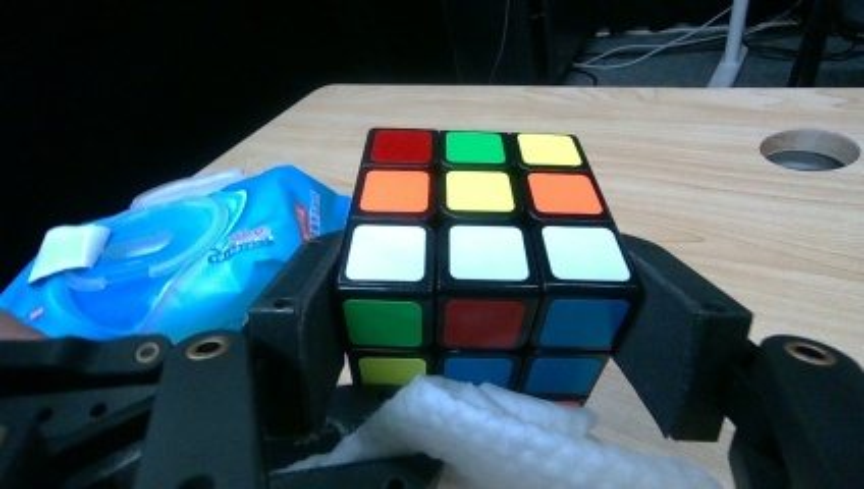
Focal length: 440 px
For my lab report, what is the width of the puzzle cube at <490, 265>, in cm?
Around 5.2 cm across.
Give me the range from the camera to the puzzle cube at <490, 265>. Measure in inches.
3.0 in or so.
